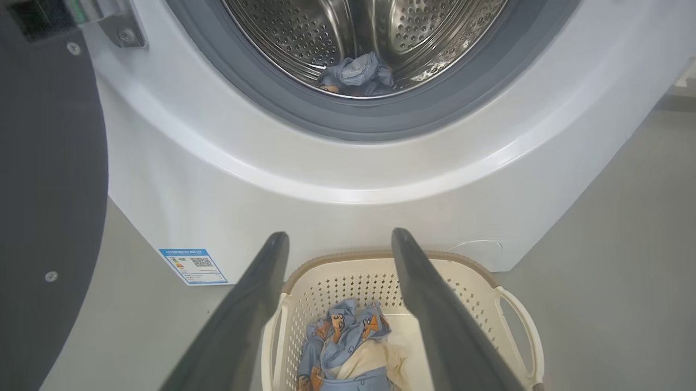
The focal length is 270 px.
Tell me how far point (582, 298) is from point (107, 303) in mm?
808

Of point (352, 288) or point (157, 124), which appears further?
point (352, 288)

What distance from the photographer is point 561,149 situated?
27.2 centimetres

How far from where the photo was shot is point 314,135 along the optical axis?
264 millimetres

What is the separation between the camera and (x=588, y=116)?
0.801 feet

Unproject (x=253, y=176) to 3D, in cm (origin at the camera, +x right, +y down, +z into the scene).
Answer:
(-10.0, -1.4, 28.4)

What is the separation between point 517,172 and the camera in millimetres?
294

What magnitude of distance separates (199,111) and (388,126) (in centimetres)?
17.4

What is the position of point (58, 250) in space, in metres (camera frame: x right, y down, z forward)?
(-0.189, 0.040, 0.165)

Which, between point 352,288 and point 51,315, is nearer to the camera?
point 51,315

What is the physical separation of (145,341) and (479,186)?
0.525 meters

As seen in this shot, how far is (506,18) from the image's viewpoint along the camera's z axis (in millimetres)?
227

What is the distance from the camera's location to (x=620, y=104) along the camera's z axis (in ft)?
0.775

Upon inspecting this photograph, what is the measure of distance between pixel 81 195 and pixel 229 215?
0.151 meters

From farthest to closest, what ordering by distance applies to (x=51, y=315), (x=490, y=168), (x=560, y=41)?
(x=490, y=168) → (x=560, y=41) → (x=51, y=315)

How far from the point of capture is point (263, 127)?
0.253m

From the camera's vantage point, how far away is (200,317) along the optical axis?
419 millimetres

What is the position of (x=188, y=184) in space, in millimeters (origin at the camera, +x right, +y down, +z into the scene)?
(-164, -6, 275)

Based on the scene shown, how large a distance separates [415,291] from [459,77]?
23.6cm

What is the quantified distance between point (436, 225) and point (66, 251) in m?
0.360

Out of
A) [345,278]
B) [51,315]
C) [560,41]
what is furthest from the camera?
[345,278]

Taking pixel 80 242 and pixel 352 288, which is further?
pixel 352 288

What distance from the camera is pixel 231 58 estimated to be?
0.685 ft
